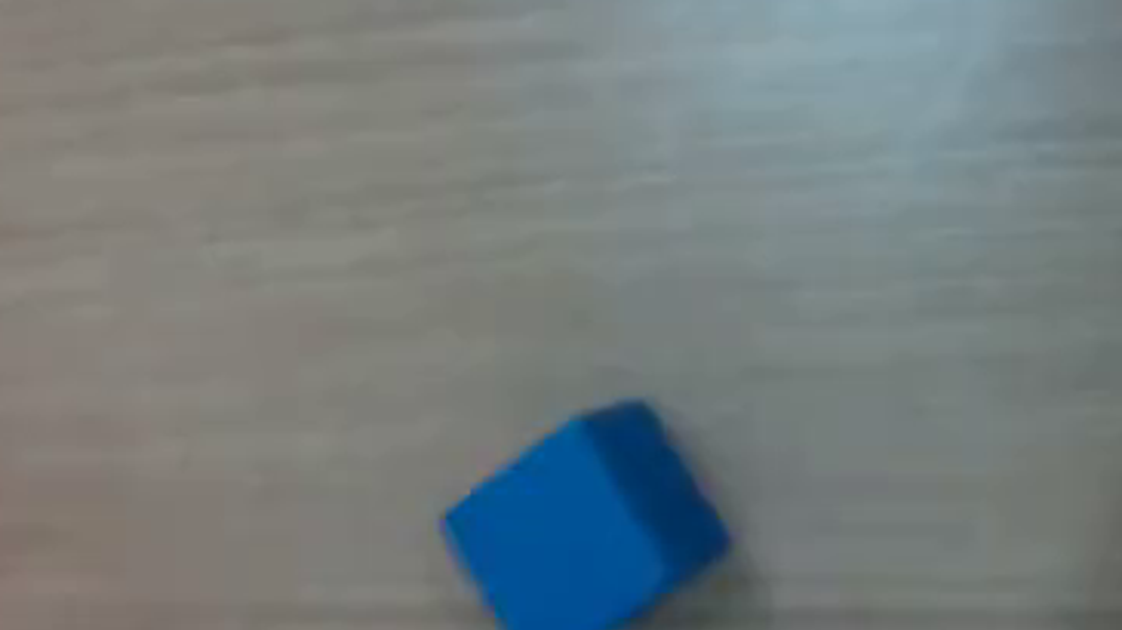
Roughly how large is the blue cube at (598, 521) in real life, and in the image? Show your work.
Actual span: about 3.4 cm
Endpoints: (483, 593), (687, 467)
Apparent span = sqrt((687 - 483)^2 + (593 - 467)^2) = 240 px
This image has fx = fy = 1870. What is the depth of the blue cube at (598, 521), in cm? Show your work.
Depth = focal length * actual span / apparent span = 1870 * 3.4 / 240 = 26.5 cm
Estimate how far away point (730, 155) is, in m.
0.270
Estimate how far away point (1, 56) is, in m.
0.305
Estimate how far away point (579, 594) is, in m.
0.251
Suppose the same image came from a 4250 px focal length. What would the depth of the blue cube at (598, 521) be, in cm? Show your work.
Depth = focal length * actual span / apparent span = 4250 * 3.4 / 240 = 60.2 cm
